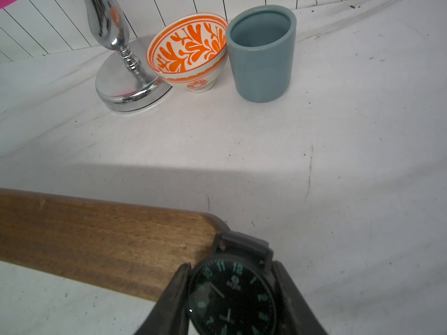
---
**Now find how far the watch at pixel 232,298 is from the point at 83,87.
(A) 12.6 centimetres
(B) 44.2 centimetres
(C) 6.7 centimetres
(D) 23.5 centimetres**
(B)

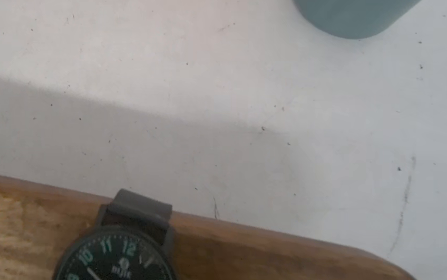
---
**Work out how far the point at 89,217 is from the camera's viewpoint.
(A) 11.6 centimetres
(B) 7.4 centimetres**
(A)

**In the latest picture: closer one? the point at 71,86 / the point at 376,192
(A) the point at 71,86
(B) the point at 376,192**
(A)

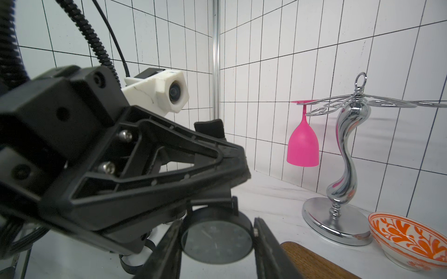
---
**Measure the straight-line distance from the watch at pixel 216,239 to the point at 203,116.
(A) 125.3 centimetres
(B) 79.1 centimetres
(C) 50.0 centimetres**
(B)

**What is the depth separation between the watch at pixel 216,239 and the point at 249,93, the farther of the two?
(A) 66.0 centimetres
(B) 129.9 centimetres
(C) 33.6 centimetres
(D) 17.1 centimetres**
(A)

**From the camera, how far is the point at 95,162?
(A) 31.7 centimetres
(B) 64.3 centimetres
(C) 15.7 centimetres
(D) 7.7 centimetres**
(D)

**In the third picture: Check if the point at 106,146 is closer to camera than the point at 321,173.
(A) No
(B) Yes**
(B)

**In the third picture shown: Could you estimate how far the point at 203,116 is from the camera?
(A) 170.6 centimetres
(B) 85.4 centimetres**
(B)

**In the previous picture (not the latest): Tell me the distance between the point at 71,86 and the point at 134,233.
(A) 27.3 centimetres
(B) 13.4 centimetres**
(B)

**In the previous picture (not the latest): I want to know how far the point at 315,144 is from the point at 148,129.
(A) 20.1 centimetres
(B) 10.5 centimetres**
(B)

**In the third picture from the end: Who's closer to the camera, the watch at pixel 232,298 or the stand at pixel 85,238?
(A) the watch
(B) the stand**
(A)

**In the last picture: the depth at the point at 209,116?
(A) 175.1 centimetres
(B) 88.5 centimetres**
(B)

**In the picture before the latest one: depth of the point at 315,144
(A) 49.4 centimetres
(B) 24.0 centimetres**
(B)

